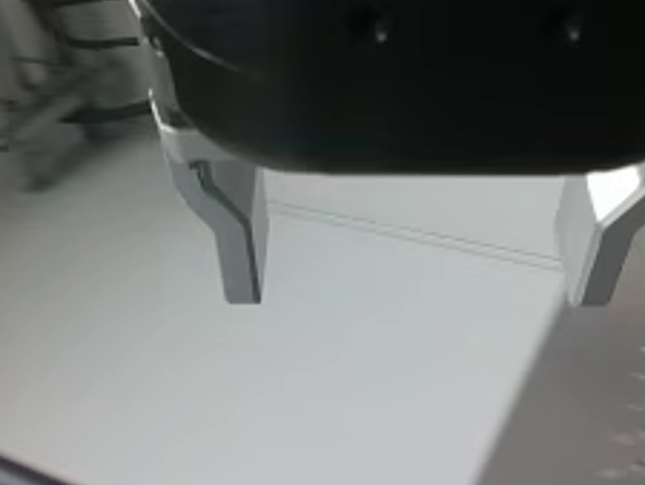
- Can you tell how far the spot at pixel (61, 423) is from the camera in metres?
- 1.4m.
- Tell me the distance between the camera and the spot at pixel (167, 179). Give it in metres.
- 2.0m.
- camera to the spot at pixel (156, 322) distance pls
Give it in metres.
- 1.6m.
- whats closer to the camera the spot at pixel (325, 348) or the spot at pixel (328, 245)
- The spot at pixel (325, 348).
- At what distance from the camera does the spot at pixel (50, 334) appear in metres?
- 1.6m.
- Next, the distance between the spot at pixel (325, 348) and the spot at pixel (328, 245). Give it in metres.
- 0.3m.
